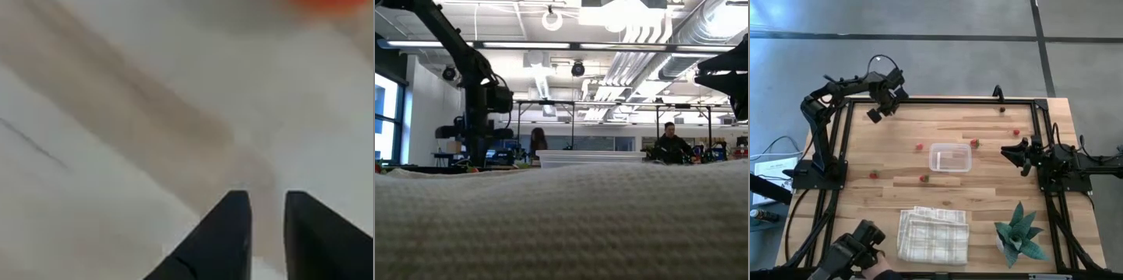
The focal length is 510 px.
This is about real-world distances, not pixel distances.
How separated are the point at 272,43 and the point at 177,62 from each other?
0.075 ft

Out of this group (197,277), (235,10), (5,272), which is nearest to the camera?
(197,277)

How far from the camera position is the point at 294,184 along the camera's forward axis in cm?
13.2

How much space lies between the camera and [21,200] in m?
0.135

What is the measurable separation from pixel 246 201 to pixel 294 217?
0.43 inches

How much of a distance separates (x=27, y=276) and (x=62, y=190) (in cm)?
2.9

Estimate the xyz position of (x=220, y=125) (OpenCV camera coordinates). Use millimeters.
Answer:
(9, -4, 126)

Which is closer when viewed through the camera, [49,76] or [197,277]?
[197,277]

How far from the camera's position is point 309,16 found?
11.5 cm

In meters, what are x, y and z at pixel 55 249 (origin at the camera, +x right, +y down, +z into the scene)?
(-0.035, 0.029, 0.141)

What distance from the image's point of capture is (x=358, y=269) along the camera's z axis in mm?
69

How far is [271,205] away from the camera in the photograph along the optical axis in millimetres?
134

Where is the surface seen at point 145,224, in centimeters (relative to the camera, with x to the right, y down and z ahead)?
(-1.0, 2.2, 13.7)

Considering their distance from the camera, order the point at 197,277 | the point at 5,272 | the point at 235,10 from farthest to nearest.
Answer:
1. the point at 5,272
2. the point at 235,10
3. the point at 197,277

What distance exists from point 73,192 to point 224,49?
54 mm

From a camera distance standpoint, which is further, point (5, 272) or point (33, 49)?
point (5, 272)

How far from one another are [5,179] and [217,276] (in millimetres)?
82

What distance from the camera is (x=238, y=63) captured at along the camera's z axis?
120 mm

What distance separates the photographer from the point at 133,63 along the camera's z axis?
12.1cm

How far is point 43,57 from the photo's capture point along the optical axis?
0.121 metres

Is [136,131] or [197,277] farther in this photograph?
[136,131]

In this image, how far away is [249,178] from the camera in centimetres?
13.1
